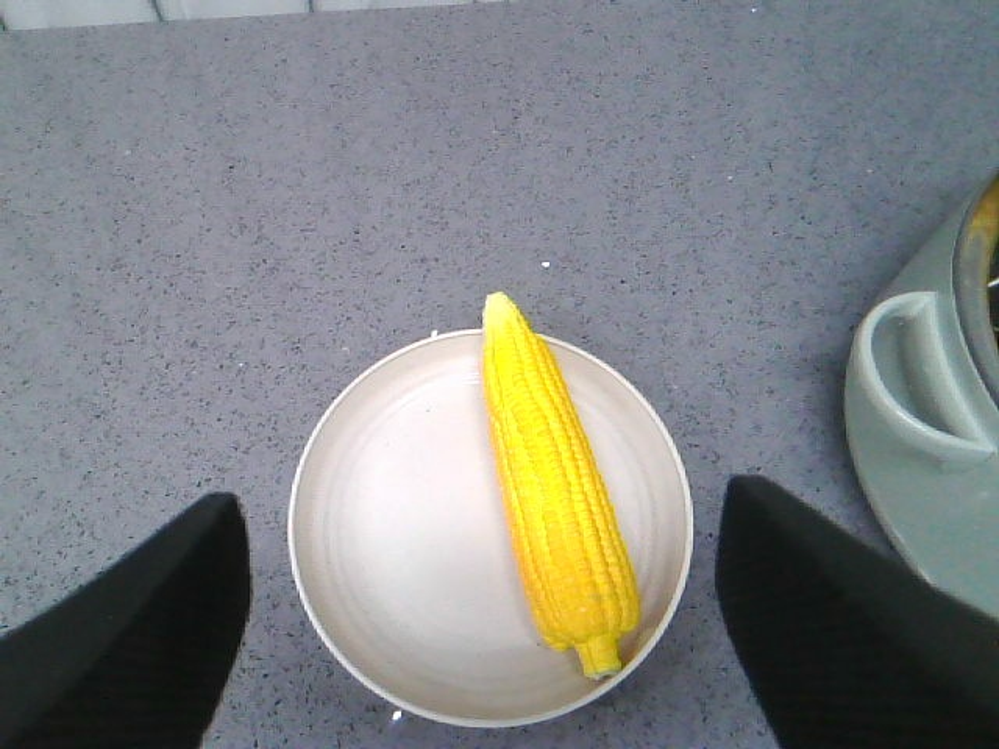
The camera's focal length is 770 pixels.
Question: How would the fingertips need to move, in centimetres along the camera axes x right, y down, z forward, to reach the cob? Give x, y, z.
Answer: (4.2, 7.2, 21.6)

